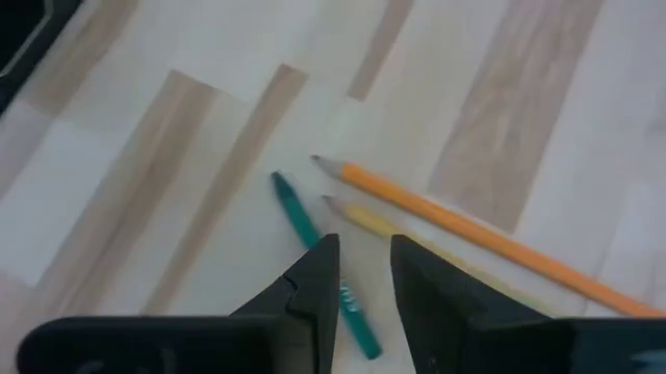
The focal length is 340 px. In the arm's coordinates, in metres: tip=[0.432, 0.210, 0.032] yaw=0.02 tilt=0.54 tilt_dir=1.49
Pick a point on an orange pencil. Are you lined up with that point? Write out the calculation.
Orange pencil: at (348, 171)
Spot straight below the gripper: (351, 247)
Offset right in the image ≈ -0.001 m
Offset up in the image ≈ 0.034 m
Image right, in the arm's axes = (cos(yaw), sin(yaw)) = (cos(0.02), sin(0.02)) = (1.000, 0.020)
Image up, in the arm's axes = (-sin(yaw), cos(yaw)) = (-0.020, 1.000)
Move = offset right · image right + offset up · image up = -0.001 · (1.000, 0.020) + 0.034 · (-0.020, 1.000) = (-0.002, 0.034) m
New position = tip + move = (0.432, 0.210) + (-0.002, 0.034) = (0.430, 0.244) m
Distance to move = √((-0.002)² + 0.034²) = 0.034 m
Lined up (within 0.02 m)? 0.034 ≥ 0.02, so no
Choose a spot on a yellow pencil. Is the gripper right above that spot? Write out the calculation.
Yellow pencil: at (352, 212)
Spot straight below the gripper: (351, 247)
Offset right in the image ≈ 0.000 m
Offset up in the image ≈ 0.015 m
Image right, in the arm's axes = (cos(yaw), sin(yaw)) = (cos(0.02), sin(0.02)) = (1.000, 0.020)
Image up, in the arm's axes = (-sin(yaw), cos(yaw)) = (-0.020, 1.000)
Move = offset right · image right + offset up · image up = 0.000 · (1.000, 0.020) + 0.015 · (-0.020, 1.000) = (0.000, 0.015) m
New position = tip + move = (0.432, 0.210) + (0.000, 0.015) = (0.432, 0.225) m
Distance to move = √(0.000² + 0.015²) = 0.015 m
Lined up (within 0.02 m)? 0.015 < 0.02, so yes
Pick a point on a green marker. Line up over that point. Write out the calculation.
Green marker: at (302, 222)
Spot straight below the gripper: (351, 247)
Offset right in the image ≈ -0.022 m
Offset up in the image ≈ 0.010 m
Image right, in the arm's axes = (cos(yaw), sin(yaw)) = (cos(0.02), sin(0.02)) = (1.000, 0.020)
Image up, in the arm's axes = (-sin(yaw), cos(yaw)) = (-0.020, 1.000)
Move = offset right · image right + offset up · image up = -0.022 · (1.000, 0.020) + 0.010 · (-0.020, 1.000) = (-0.022, 0.010) m
New position = tip + move = (0.432, 0.210) + (-0.022, 0.010) = (0.410, 0.220) m
Distance to move = √((-0.022)² + 0.010²) = 0.024 m
Already lined up (within 0.02 m)? 0.024 ≥ 0.02, so no
